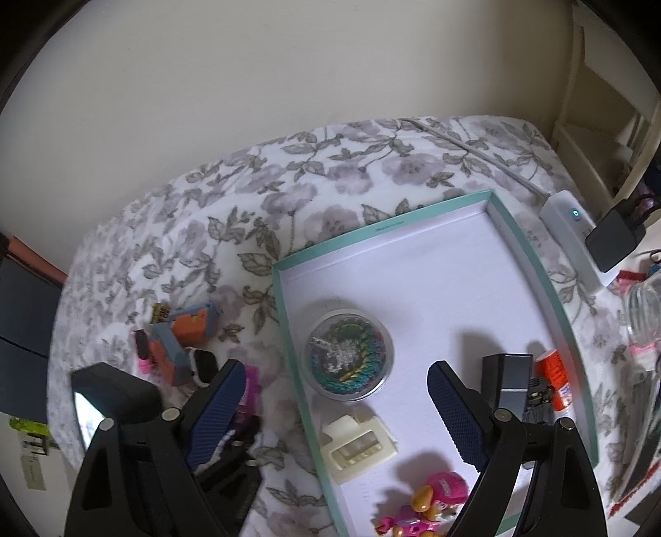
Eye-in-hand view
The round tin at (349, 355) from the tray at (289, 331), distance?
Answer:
6.0 cm
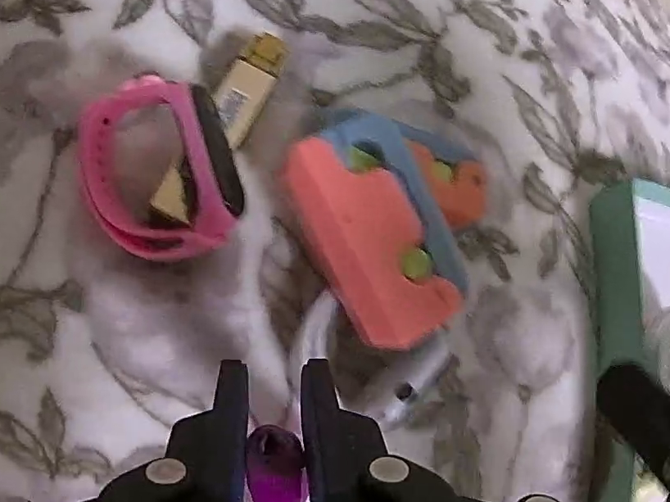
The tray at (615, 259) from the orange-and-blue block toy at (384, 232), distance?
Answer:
14.7 cm
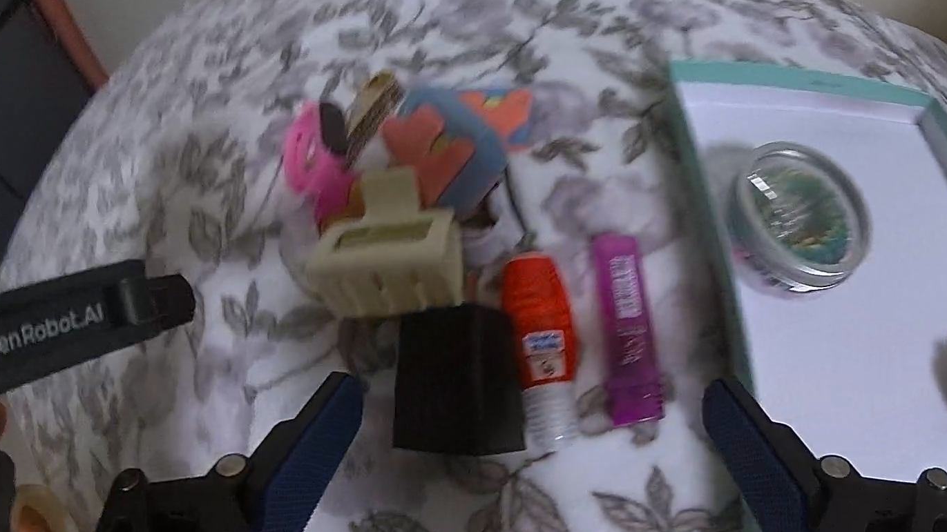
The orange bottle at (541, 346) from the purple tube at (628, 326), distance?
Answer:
3.5 cm
